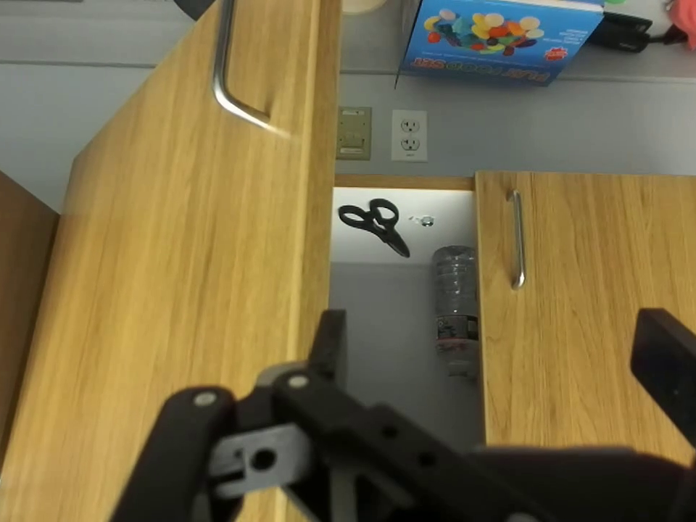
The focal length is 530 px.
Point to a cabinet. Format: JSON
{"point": [382, 319]}

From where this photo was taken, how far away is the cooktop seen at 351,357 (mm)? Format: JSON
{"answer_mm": null}

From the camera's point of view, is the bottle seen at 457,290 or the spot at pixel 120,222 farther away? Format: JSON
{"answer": "bottle seen at 457,290"}

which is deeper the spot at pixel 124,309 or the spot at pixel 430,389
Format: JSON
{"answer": "spot at pixel 430,389"}

